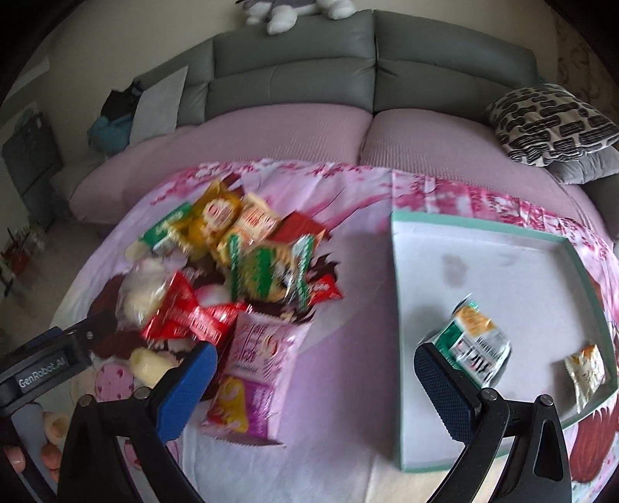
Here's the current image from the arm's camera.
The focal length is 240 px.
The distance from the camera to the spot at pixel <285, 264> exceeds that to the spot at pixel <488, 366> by 68 mm.
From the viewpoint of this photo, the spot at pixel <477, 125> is 510 mm away.
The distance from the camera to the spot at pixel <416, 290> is 204 mm.
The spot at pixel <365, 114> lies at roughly 724 mm from the camera.
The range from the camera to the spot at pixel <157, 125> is 832 mm.
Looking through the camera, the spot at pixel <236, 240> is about 214 mm away.
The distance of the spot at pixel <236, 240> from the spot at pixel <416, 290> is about 173 mm.
